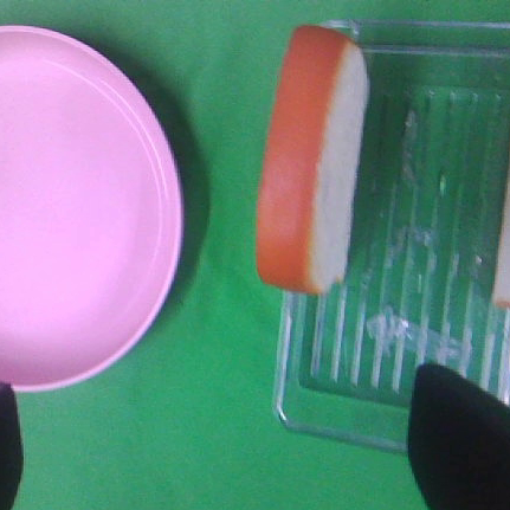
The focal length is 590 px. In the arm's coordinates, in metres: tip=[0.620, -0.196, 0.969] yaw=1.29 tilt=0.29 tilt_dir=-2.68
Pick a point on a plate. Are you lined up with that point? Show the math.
Plate: at (20, 207)
Where the gripper would land: (273, 258)
Offset right in the image ≈ -0.159 m
Offset up in the image ≈ 0.026 m
Image right, in the arm's axes = (cos(yaw), sin(yaw)) = (cos(1.29), sin(1.29)) = (0.277, 0.961)
Image up, in the arm's axes = (-sin(yaw), cos(yaw)) = (-0.961, 0.277)
Move = offset right × image right + offset up × image up = -0.159 × (0.277, 0.961) + 0.026 × (-0.961, 0.277) = (-0.069, -0.146) m
Goal = tip + move = (0.620, -0.196) + (-0.069, -0.146) = (0.551, -0.342) m
Length of the move = √((-0.069)² + (-0.146)²) = 0.161 m
Lined up (within 0.02 m)? 0.161 ≥ 0.02, so no
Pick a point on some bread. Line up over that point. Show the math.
Bread: at (307, 186)
Where the gripper would land: (273, 258)
Offset right in the image ≈ 0.018 m
Offset up in the image ≈ 0.045 m
Image right, in the arm's axes = (cos(yaw), sin(yaw)) = (cos(1.29), sin(1.29)) = (0.277, 0.961)
Image up, in the arm's axes = (-sin(yaw), cos(yaw)) = (-0.961, 0.277)
Move = offset right × image right + offset up × image up = 0.018 × (0.277, 0.961) + 0.045 × (-0.961, 0.277) = (-0.038, 0.030) m
Goal = tip + move = (0.620, -0.196) + (-0.038, 0.030) = (0.582, -0.166) m
Length of the move = √((-0.038)² + 0.030²) = 0.048 m
Lined up before the move (within 0.02 m)? 0.048 ≥ 0.02, so no
